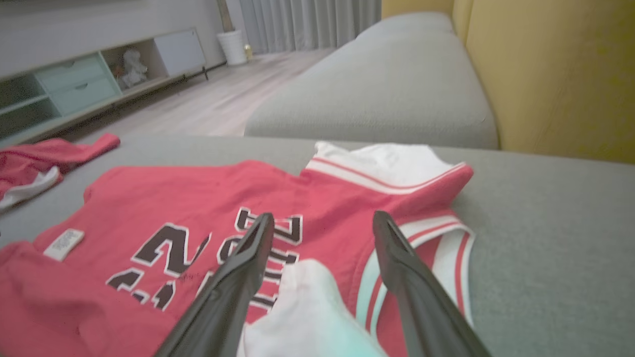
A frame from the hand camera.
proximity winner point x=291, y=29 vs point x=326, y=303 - point x=326, y=303
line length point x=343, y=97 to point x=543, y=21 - 35.0 centimetres
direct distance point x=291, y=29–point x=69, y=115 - 289.4 centimetres
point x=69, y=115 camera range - 169.2 centimetres
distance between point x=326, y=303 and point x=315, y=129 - 45.7 centimetres
